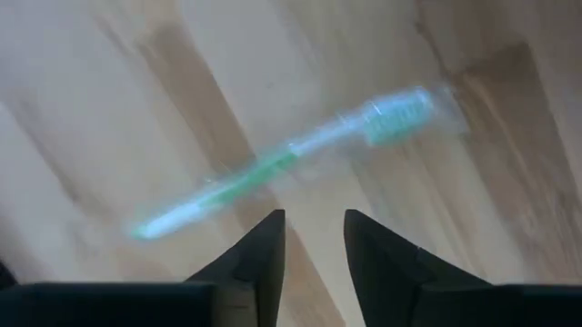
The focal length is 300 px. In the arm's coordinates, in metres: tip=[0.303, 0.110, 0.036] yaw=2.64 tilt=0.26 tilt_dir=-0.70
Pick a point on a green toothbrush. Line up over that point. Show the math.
Green toothbrush: at (283, 168)
Spot straight below the gripper: (336, 176)
Gap right in the picture: about -0.028 m
Gap up in the picture: about 0.004 m
Picture right, in the arm's axes = (cos(yaw), sin(yaw)) = (cos(2.64), sin(2.64)) = (-0.877, 0.481)
Picture up, in the arm's axes = (-sin(yaw), cos(yaw)) = (-0.481, -0.877)
Move = gap right * picture right + gap up * picture up = -0.028 * (-0.877, 0.481) + 0.004 * (-0.481, -0.877) = (0.023, -0.017) m
New position = tip + move = (0.303, 0.110) + (0.023, -0.017) = (0.326, 0.093) m
Distance to move = sqrt(0.023^2 + (-0.017)^2) = 0.029 m
Lined up already (within 0.02 m)? 0.029 >= 0.02, so no
